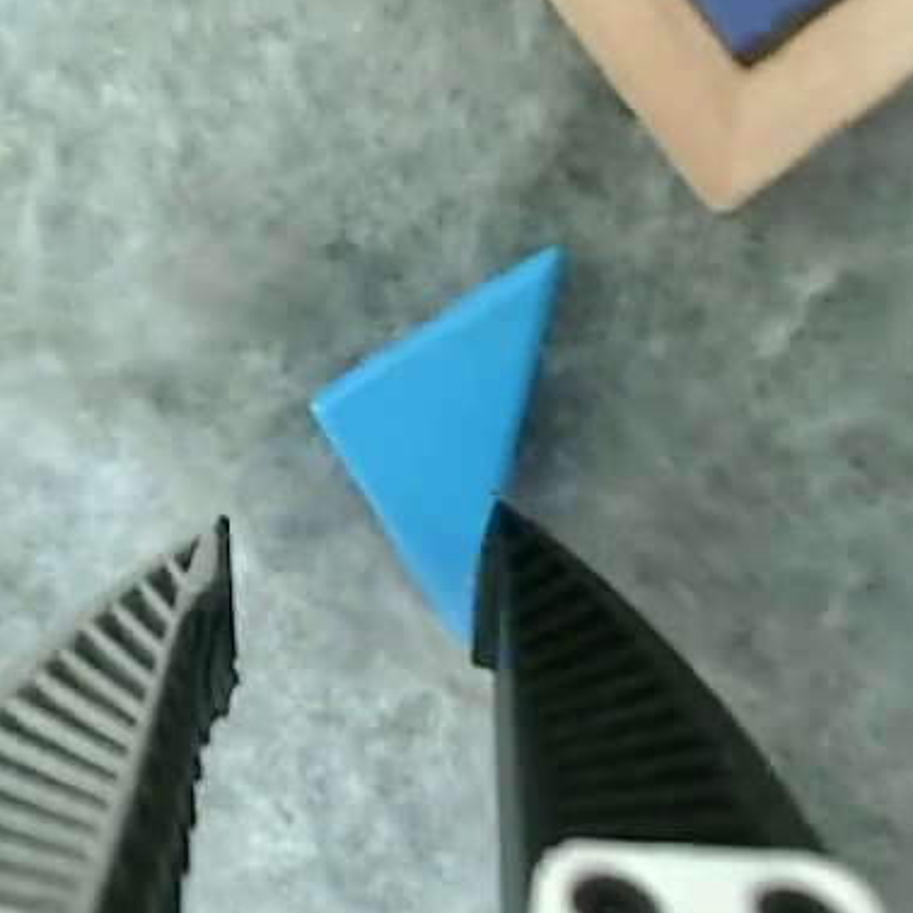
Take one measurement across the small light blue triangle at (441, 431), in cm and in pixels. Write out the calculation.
Physical size ~ 2.5 cm
Edge pixels: (313, 401), (515, 449)
Size in pixels = sqrt((515 - 313)**2 + (449 - 401)**2) = 208 px
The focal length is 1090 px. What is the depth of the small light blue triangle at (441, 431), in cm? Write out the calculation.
Distance from the camera = focal length * physical size / size in pixels = 1090 * 2.5 / 208 = 13.1 cm
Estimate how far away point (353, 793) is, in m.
0.149
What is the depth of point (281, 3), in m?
0.133
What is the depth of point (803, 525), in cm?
13.4
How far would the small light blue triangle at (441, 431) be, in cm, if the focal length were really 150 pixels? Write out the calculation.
Distance from the camera = focal length * physical size / size in pixels = 150 * 2.5 / 208 = 1.8 cm
